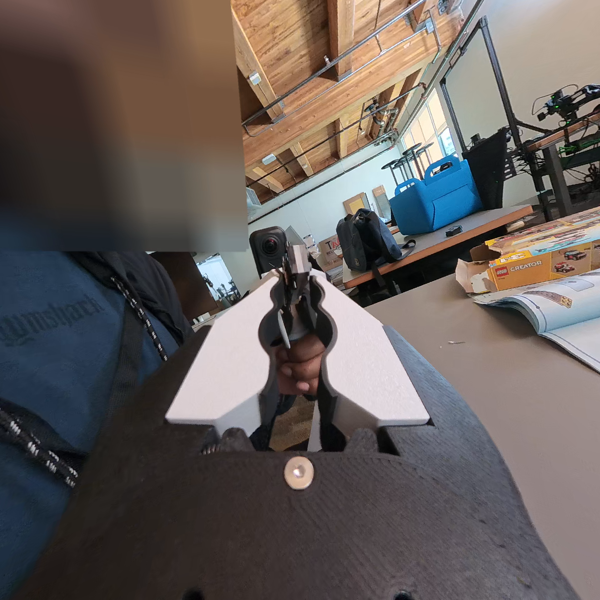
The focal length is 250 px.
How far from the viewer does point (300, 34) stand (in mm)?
3298

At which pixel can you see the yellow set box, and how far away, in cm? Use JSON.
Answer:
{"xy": [526, 262], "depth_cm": 39.3}

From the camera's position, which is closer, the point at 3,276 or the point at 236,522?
the point at 236,522

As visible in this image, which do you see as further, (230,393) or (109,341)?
(109,341)

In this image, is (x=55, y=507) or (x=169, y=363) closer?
(x=169, y=363)

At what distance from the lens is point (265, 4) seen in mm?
2699

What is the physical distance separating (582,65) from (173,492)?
423.7 centimetres

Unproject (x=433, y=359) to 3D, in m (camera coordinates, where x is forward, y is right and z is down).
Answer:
(0.338, 0.179, 0.080)

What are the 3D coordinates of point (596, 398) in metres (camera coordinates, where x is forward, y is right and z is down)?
(0.202, 0.237, 0.079)

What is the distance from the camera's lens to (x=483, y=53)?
3390 millimetres

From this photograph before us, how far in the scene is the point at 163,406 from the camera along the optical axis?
0.07 m

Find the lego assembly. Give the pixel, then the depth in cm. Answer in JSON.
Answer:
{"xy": [297, 260], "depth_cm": 13.7}

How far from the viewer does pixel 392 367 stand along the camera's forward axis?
0.08 metres

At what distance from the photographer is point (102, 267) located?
0.23 meters

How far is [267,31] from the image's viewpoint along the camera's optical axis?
9.936ft

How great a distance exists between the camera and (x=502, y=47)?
10.195 feet

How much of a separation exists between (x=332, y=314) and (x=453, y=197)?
1.52 meters

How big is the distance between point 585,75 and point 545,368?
3.95 m

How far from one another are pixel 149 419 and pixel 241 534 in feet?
0.12

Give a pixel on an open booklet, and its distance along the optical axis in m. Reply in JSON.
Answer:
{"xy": [552, 312], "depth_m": 0.279}
